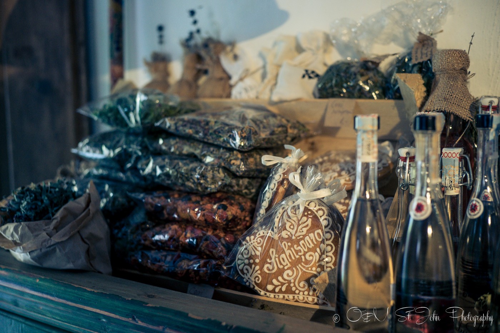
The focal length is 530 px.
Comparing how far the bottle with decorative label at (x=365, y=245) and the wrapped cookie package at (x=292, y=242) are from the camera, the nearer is the bottle with decorative label.
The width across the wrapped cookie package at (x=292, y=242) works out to 0.127 meters.
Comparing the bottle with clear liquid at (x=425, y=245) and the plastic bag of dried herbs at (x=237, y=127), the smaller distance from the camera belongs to the bottle with clear liquid.
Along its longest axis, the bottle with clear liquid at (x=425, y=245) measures 0.247 meters.
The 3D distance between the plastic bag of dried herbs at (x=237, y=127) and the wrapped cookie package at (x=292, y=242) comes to 0.238 meters.
